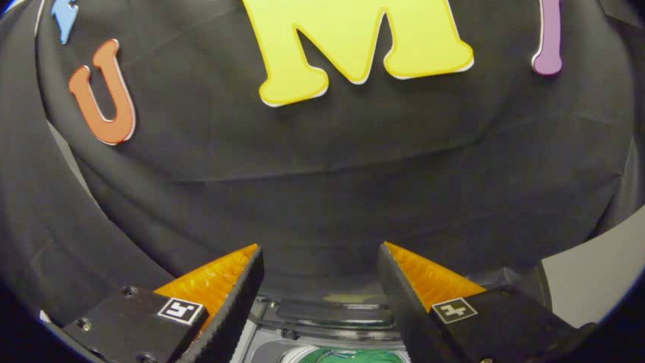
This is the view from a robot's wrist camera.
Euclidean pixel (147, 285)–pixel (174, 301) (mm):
1109
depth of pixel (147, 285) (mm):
756
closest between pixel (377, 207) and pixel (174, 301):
pixel (174, 301)
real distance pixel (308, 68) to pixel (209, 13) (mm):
227
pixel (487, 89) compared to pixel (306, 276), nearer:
pixel (487, 89)
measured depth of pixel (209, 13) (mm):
287
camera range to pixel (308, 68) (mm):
344
